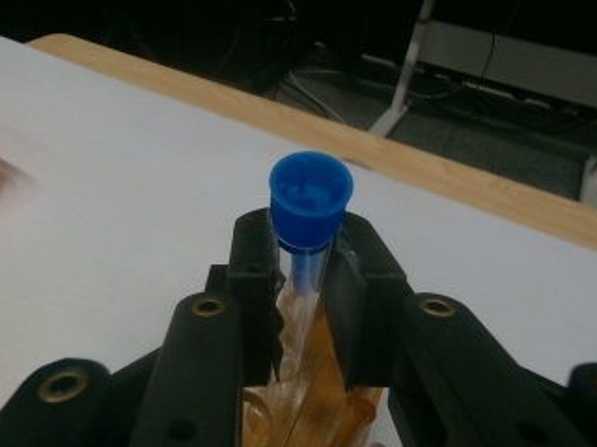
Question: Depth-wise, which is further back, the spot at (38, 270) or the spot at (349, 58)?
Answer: The spot at (349, 58)

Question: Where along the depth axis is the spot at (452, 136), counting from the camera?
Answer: 1704 mm

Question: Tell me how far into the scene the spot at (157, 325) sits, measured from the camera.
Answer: 256 mm

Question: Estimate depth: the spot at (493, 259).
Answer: 334 mm

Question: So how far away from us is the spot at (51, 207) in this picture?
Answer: 319 mm

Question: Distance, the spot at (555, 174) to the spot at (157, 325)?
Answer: 1694 mm

